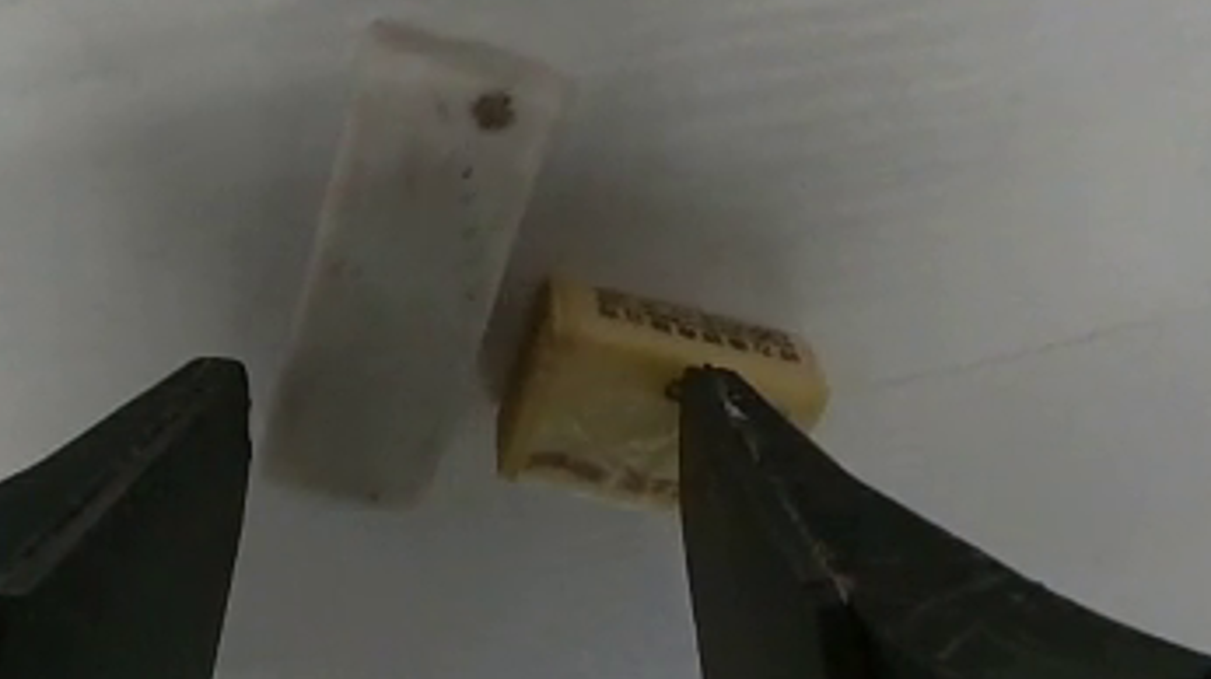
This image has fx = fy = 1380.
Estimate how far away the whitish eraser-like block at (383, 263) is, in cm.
14.8
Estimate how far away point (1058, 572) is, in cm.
17.9
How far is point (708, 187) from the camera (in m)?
0.152
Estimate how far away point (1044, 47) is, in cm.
14.6
